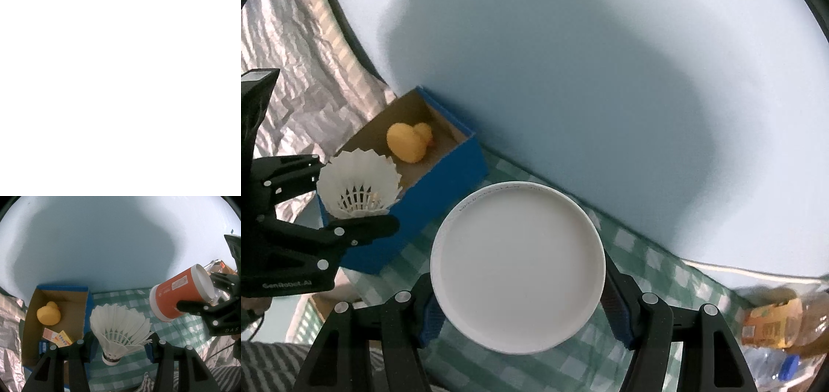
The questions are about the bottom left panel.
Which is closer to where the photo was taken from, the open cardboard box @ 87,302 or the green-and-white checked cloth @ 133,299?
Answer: the open cardboard box
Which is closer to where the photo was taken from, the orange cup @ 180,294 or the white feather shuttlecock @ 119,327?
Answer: the white feather shuttlecock
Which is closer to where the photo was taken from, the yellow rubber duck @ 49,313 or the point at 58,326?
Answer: the yellow rubber duck @ 49,313
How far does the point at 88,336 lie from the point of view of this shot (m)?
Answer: ~0.090m
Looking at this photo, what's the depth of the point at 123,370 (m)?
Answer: ~0.243m
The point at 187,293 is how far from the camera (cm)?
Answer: ~11.4cm
